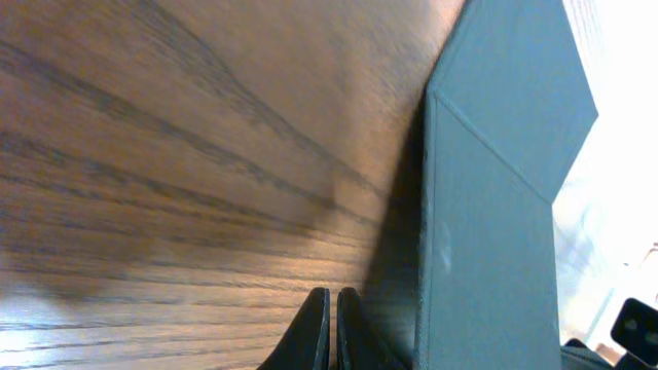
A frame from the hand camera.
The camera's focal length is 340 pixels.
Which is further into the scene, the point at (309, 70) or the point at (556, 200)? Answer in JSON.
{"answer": "point at (556, 200)"}
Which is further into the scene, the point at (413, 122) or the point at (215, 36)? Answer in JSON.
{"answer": "point at (413, 122)"}
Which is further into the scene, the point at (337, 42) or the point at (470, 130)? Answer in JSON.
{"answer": "point at (470, 130)"}
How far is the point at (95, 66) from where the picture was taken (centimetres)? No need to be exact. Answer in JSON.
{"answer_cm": 6}
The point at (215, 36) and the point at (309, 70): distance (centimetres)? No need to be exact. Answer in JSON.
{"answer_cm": 3}
